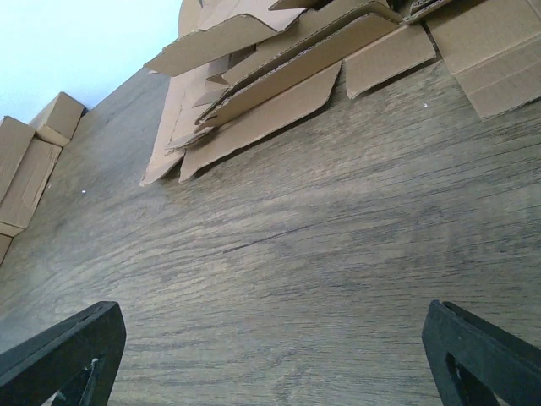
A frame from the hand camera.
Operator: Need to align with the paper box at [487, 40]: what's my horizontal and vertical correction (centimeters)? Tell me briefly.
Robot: About 11.9 centimetres to the right and 7.7 centimetres up.
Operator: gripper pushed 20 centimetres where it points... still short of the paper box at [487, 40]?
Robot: nope
